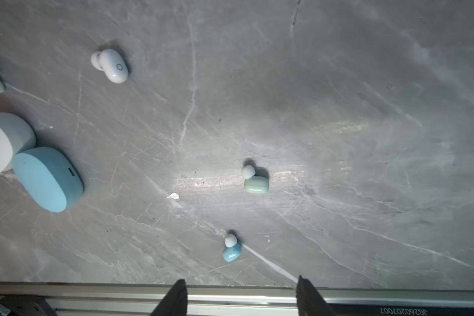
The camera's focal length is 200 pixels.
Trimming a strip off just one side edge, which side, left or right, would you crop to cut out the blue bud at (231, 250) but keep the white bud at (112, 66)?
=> right
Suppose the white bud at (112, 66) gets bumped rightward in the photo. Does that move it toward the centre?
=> yes
